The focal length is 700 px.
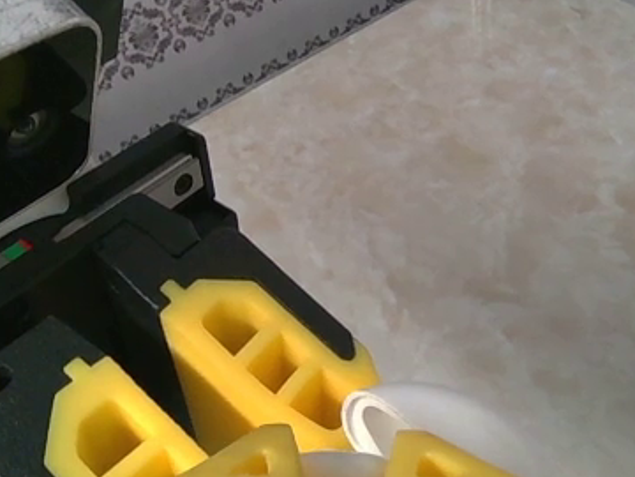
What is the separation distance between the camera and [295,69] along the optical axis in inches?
28.42

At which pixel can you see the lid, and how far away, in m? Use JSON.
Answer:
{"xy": [436, 410], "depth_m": 0.106}

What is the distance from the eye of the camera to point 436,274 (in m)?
0.53

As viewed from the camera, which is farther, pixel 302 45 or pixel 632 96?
pixel 302 45

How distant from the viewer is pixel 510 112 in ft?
2.06

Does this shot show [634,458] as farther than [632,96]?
No

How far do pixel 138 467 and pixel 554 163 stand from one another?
52.5cm

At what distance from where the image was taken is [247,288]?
0.14 metres

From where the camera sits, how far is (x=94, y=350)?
128 mm

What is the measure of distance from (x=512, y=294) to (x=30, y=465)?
1.436 ft

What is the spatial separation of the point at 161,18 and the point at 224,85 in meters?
0.11

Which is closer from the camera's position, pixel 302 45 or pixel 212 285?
pixel 212 285

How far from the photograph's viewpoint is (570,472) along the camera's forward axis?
42.4 centimetres

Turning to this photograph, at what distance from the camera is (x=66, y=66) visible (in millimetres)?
101

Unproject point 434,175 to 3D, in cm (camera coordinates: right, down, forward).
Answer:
(10.2, -5.4, 59.5)

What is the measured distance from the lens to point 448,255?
54.1cm

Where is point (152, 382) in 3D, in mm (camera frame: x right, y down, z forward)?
(-37, 32, 158)

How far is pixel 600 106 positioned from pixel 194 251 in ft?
1.82
